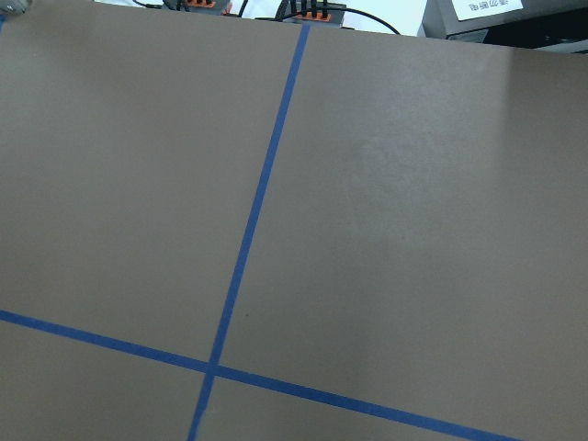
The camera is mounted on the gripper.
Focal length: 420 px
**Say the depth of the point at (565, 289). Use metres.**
~0.397 metres.

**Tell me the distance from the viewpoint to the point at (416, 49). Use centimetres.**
~47.8 centimetres.

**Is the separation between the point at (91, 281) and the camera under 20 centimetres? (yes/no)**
No.

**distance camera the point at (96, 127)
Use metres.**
~0.498 metres.

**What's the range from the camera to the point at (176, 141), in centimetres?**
~48.2 centimetres.

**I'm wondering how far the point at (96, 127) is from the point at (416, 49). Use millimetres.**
~381 millimetres.

